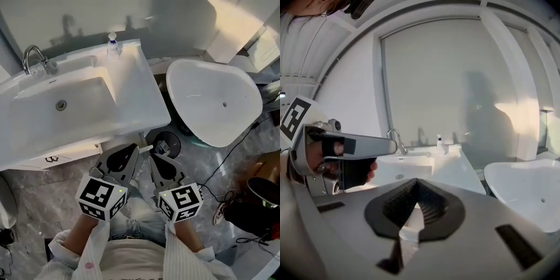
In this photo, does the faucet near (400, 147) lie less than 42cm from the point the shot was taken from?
No.
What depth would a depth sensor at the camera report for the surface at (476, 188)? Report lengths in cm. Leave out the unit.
22.8
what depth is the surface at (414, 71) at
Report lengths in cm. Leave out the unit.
72.3
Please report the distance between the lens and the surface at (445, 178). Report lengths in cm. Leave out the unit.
35.4
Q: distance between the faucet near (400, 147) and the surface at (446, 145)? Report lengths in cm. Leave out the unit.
38.2
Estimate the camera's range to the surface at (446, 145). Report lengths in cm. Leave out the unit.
67.2
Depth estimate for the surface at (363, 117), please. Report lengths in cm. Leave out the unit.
83.7
